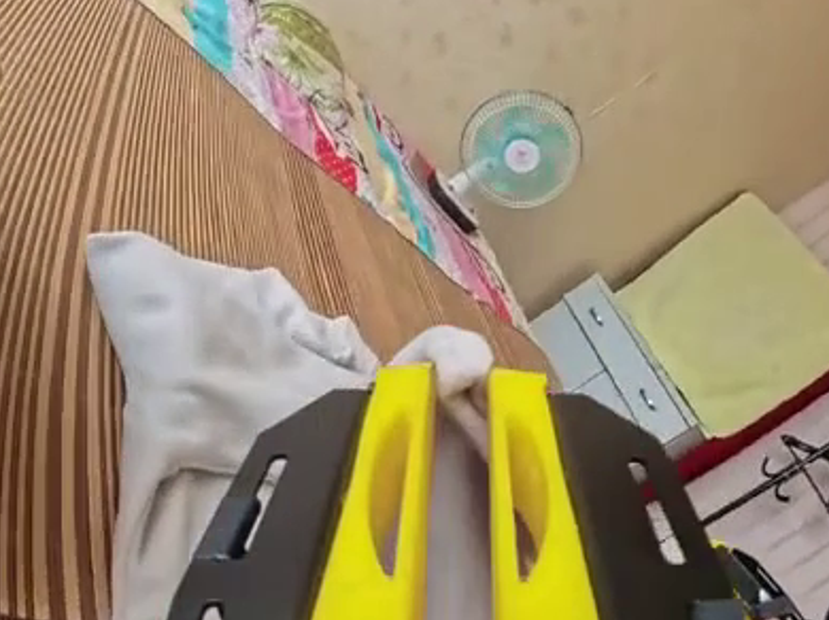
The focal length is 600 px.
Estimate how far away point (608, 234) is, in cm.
288.0
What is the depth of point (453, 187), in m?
2.061
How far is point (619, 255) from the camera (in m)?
3.035
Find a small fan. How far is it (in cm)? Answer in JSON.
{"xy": [521, 151], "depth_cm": 191.0}
